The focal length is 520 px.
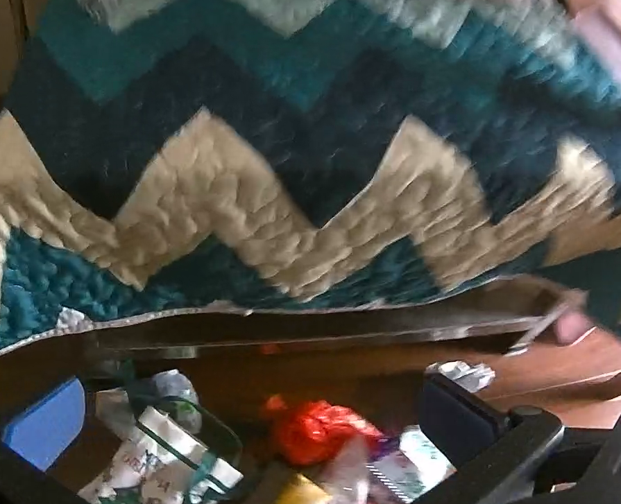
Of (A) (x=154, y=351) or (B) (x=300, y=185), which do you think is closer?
(B) (x=300, y=185)

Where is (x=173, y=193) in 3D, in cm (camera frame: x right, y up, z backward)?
(-8.5, 3.7, -31.7)

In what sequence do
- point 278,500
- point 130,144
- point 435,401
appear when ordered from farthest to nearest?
point 278,500 → point 130,144 → point 435,401

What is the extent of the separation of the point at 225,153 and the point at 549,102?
29.6 centimetres

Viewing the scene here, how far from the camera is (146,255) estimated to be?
369mm

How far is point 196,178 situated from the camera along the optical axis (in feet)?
1.031

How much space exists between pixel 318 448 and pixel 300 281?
24.5cm

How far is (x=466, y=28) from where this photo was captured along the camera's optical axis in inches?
18.63

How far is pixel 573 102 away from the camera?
42.9 centimetres

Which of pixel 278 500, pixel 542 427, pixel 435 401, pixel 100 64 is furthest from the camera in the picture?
pixel 278 500

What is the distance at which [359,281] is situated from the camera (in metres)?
0.431

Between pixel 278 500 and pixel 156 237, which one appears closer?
pixel 156 237

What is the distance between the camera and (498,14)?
508 mm

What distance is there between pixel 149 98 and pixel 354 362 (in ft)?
1.455

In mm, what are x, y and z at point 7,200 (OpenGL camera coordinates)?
(-196, 34, -295)

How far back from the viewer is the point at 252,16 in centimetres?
42.6

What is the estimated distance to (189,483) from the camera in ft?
1.634

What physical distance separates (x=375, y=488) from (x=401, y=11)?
1.657 feet

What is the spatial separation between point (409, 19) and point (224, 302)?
0.320 m

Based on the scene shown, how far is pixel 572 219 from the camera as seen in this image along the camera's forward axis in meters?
0.415

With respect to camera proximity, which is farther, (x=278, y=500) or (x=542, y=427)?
(x=278, y=500)

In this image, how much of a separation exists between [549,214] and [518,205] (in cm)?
4.1

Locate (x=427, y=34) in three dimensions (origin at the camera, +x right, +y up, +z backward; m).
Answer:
(0.114, 0.204, -0.452)
